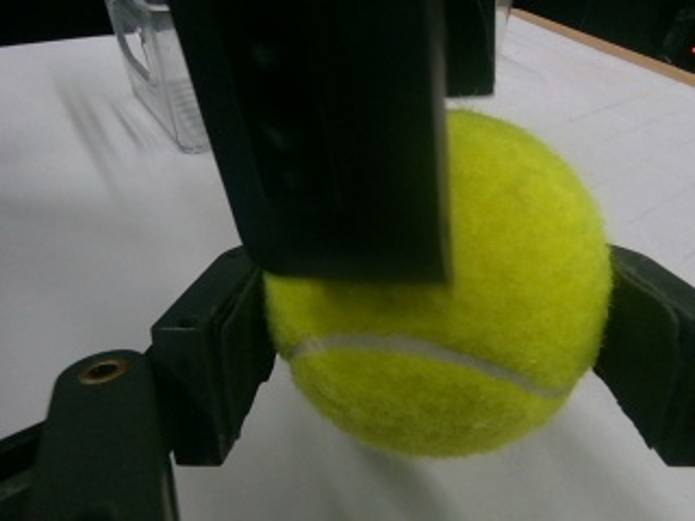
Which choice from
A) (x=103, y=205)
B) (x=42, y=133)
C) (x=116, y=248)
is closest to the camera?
(x=116, y=248)

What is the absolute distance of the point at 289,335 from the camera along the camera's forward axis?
70 millimetres

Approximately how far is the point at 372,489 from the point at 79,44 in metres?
0.388

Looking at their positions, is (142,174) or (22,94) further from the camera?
(22,94)

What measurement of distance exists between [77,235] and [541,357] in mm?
209

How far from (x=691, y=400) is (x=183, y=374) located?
0.073 m

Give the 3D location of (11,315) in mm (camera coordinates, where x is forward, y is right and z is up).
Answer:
(180, -119, -20)

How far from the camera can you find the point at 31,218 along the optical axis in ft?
0.724

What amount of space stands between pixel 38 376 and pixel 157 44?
0.518ft

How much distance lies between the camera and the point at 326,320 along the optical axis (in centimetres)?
6.3

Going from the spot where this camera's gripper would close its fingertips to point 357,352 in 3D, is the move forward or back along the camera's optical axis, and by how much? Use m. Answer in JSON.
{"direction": "back", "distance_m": 0.049}

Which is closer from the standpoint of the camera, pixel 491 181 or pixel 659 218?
pixel 491 181

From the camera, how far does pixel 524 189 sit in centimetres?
5.9

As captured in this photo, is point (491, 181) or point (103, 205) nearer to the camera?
point (491, 181)

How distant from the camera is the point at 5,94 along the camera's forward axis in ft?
1.008

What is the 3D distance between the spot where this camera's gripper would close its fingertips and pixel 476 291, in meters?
0.055

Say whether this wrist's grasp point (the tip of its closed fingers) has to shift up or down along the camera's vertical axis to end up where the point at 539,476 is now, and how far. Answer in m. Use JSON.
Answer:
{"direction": "down", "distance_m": 0.058}

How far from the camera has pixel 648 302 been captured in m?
0.071

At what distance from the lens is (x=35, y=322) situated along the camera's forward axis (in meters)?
0.177

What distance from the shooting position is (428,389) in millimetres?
61

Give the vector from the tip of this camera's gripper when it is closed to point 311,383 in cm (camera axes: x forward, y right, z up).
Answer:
(-4.1, -2.4, -1.2)

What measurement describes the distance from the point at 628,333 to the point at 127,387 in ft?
0.254

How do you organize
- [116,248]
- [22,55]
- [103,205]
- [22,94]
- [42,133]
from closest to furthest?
[116,248], [103,205], [42,133], [22,94], [22,55]

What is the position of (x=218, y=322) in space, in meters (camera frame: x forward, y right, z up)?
(0.073, -0.019, -0.009)

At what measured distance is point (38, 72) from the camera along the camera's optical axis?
332 millimetres

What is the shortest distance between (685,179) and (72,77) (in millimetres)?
393

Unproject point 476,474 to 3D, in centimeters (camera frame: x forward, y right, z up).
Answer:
(13.7, 3.8, -6.3)
